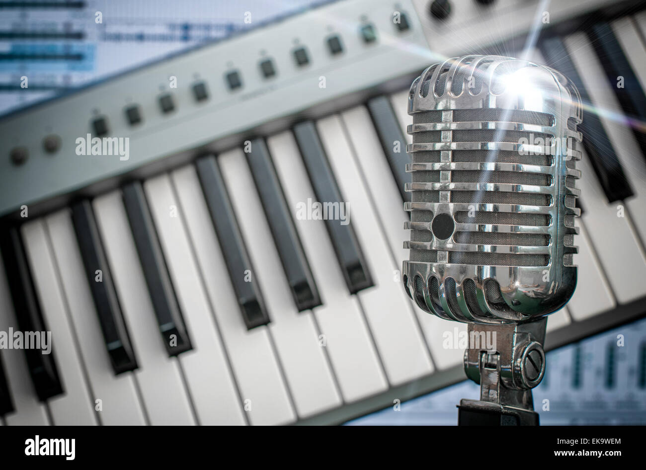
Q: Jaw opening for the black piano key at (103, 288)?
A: 1.2 centimetres
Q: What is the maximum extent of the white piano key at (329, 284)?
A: 14.1 centimetres
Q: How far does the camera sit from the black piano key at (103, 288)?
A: 35.4 centimetres
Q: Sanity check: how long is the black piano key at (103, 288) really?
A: 9.2 centimetres
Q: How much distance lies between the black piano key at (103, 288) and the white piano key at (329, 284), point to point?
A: 11.8 centimetres
